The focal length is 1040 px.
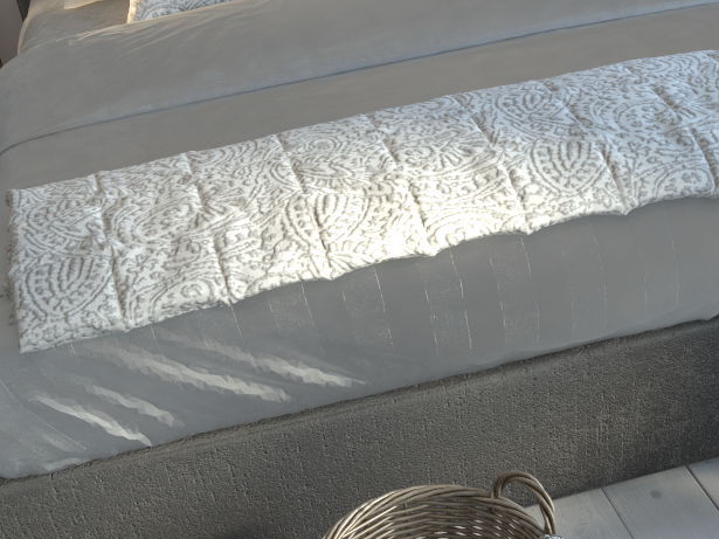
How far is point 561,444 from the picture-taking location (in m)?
1.62

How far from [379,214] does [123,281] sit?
14.1 inches

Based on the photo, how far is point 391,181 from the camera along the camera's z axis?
1.48m

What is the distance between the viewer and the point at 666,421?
1.65 meters

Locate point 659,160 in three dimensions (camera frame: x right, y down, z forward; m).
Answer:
(0.43, -0.15, 1.49)

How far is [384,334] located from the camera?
4.68 feet

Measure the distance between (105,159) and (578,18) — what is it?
0.97 metres

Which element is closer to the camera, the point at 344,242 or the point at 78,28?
the point at 344,242

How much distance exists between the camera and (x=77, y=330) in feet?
4.46

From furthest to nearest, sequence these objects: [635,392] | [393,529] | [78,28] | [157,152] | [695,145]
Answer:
[78,28] → [157,152] → [635,392] → [695,145] → [393,529]

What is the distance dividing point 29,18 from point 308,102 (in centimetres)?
120

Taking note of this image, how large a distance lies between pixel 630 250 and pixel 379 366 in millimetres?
391

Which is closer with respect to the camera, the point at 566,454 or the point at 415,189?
the point at 415,189

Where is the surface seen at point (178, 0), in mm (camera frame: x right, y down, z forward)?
(-419, -619, 2467)

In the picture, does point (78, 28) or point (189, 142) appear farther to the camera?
point (78, 28)

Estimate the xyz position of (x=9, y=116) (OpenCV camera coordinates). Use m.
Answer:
(-0.69, -0.30, 2.09)

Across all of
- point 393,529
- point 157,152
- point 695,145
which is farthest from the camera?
point 157,152

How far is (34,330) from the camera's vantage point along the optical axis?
135 cm

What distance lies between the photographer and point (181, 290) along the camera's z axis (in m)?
1.38

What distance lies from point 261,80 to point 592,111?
0.70 meters

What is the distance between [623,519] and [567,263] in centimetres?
49

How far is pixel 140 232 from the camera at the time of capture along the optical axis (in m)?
1.46

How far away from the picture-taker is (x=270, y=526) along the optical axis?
1577 mm
